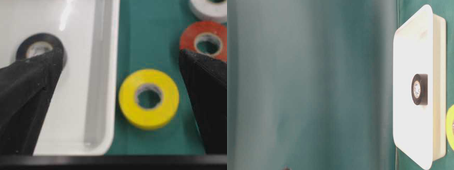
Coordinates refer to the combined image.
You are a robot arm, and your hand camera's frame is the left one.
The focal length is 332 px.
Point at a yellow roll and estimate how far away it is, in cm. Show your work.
Location: (133, 108)
Edge pixels: (118, 99), (179, 99)
Size in the image = 179 - 118 = 61 px
Actual size ≈ 7.4 cm
Depth = focal length · actual size / size in the image = 332 · 7.4 / 61 = 40.3 cm
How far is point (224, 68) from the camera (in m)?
0.13
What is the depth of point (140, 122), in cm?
39.6
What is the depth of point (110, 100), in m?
0.39
